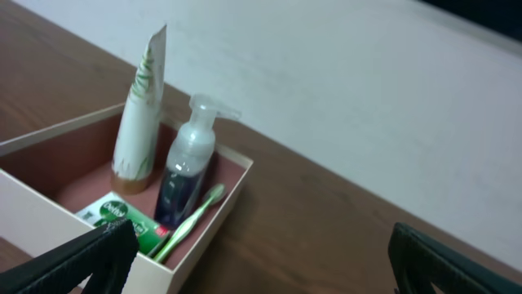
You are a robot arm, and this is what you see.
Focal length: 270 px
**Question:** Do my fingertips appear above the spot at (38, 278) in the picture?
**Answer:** Yes

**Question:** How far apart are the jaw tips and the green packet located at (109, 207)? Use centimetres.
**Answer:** 24.8 centimeters

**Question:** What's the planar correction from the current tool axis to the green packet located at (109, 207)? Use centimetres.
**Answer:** Left by 16.1 centimeters and down by 10.7 centimeters

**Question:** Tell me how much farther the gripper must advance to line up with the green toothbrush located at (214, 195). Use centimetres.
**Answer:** 22.7 centimeters

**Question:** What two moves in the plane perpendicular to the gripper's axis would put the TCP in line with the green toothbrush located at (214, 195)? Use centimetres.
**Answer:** Left by 6.1 centimeters and down by 14.0 centimeters

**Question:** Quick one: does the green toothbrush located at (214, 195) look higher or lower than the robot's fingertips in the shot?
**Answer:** Higher

